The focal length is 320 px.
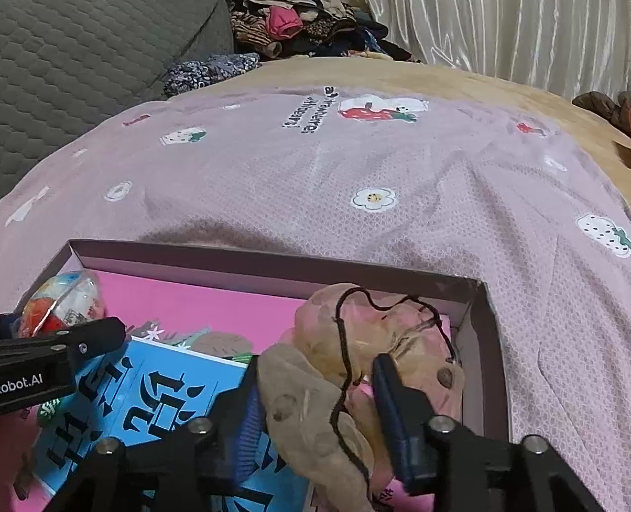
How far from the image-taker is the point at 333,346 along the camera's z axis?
0.108 metres

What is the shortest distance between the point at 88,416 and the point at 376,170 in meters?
0.296

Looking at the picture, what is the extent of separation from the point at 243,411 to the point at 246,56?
1.300 metres

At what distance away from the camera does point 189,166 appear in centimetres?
32.9

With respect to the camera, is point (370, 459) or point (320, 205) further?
point (320, 205)

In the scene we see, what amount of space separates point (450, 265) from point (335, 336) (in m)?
0.116

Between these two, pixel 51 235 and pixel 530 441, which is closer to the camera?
pixel 530 441

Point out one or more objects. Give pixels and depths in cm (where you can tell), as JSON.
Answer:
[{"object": "egg", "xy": [60, 302], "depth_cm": 13.8}, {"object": "grey quilted headboard", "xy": [39, 46]}]

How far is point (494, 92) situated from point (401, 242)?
2.685 feet

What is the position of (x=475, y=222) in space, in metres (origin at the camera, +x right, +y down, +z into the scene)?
(0.122, -0.028, 0.225)

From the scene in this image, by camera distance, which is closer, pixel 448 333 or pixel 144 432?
pixel 144 432

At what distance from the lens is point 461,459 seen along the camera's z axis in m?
0.058

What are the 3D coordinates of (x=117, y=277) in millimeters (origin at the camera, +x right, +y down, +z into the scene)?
(-153, 14, 215)

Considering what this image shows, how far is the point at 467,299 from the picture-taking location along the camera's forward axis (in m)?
0.158

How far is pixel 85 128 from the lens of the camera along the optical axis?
631 millimetres

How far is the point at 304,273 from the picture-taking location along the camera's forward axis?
7.13 inches

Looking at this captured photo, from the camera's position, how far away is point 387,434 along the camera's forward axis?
0.079 m

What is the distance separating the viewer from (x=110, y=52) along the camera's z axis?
64.4 centimetres
